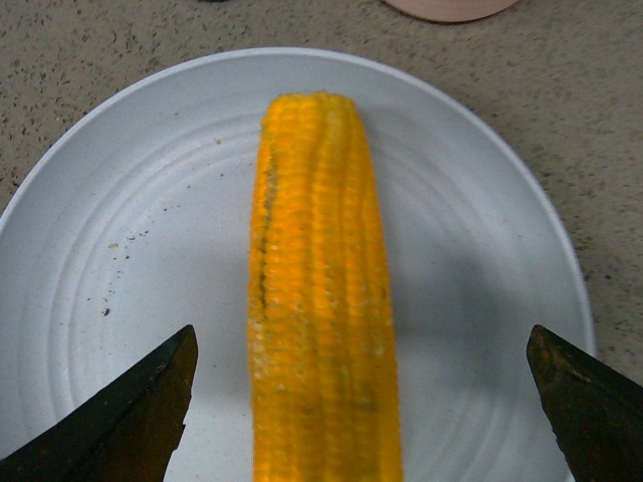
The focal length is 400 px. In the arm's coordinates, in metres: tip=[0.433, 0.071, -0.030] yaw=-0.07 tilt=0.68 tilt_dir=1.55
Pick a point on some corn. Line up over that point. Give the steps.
Corn: at (319, 323)
Spot straight below the gripper: (350, 331)
Offset right in the image ~ -0.009 m
Offset up in the image ~ 0.002 m
Image right, in the arm's axes = (cos(yaw), sin(yaw)) = (cos(-0.07), sin(-0.07)) = (0.998, -0.070)
Image up, in the arm's axes = (-sin(yaw), cos(yaw)) = (0.070, 0.998)
Move = offset right * image right + offset up * image up = -0.009 * (0.998, -0.070) + 0.002 * (0.070, 0.998) = (-0.009, 0.003) m
Target = tip + move = (0.433, 0.071) + (-0.009, 0.003) = (0.424, 0.074) m
Length of the move = sqrt((-0.009)**2 + 0.003**2) = 0.009 m
Lined up before the move (within 0.02 m)? 0.009 < 0.02, so yes
